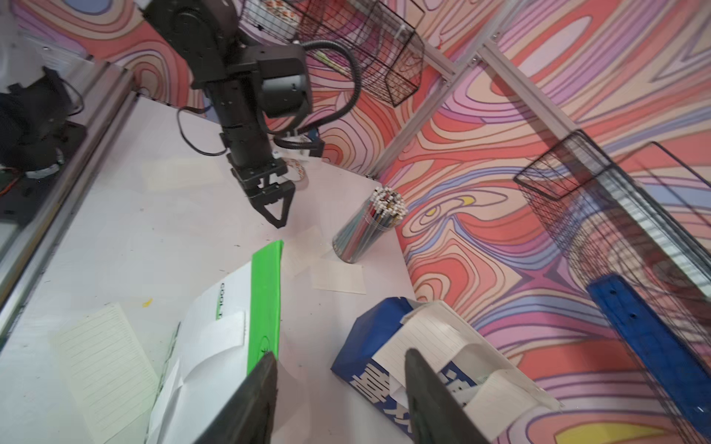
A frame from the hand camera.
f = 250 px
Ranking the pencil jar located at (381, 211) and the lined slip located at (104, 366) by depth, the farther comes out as the pencil jar.
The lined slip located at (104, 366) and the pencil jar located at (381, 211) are 45.8 centimetres apart.
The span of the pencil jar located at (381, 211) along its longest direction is 20.3 centimetres.
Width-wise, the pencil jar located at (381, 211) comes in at 7.3 centimetres.
